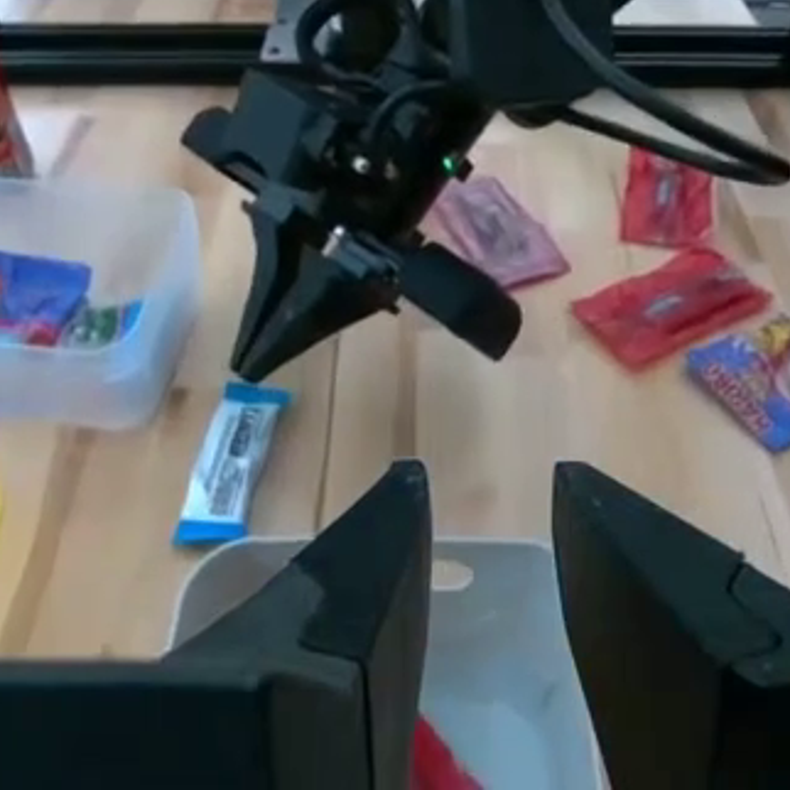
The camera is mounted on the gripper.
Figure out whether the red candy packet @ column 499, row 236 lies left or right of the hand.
right
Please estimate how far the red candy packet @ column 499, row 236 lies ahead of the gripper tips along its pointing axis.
414 mm
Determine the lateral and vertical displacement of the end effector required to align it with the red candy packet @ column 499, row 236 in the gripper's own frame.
right 38 mm; down 48 mm
